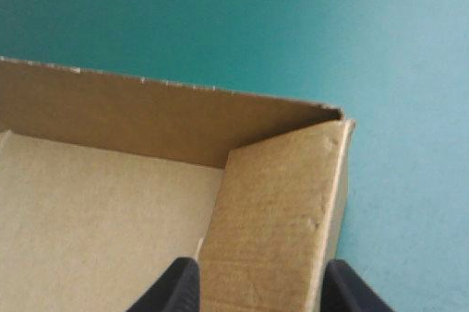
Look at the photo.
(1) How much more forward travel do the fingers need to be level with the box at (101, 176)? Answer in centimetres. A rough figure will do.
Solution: 21
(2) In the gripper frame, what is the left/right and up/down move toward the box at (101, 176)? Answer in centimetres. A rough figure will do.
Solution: left by 12; down by 5
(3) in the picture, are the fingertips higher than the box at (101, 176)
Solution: no
